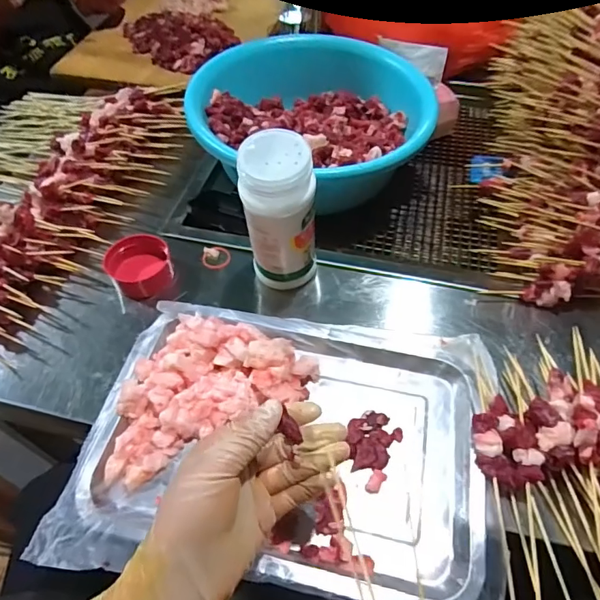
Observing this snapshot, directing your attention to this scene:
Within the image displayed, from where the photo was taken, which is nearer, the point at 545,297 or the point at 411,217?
the point at 545,297

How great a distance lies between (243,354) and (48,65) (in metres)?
0.700

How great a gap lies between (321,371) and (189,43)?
559 mm

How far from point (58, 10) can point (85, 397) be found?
694 millimetres

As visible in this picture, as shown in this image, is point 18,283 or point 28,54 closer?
point 18,283

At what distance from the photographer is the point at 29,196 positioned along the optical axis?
0.507m

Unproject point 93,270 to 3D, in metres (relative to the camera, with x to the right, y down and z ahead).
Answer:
(-0.229, -0.033, 0.502)

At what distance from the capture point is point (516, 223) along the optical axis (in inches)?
19.99

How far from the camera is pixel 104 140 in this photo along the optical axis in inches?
22.32

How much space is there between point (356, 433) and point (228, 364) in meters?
0.125

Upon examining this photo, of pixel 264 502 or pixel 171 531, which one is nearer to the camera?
pixel 171 531

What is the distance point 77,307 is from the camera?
472mm

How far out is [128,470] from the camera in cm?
35.7

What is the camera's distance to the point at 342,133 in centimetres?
57.4

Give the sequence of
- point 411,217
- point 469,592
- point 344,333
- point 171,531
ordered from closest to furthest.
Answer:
point 171,531 < point 469,592 < point 344,333 < point 411,217

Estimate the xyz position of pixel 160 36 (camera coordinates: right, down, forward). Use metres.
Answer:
(-0.216, -0.409, 0.704)

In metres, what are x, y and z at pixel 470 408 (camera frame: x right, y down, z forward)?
(0.143, 0.092, 0.383)

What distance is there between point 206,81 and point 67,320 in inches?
12.73

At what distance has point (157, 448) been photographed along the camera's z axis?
37.1cm

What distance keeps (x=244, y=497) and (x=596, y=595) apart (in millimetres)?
257

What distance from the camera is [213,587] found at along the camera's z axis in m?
0.245

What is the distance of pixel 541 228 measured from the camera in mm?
482

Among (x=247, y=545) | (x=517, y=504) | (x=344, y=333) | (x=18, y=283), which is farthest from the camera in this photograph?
(x=18, y=283)
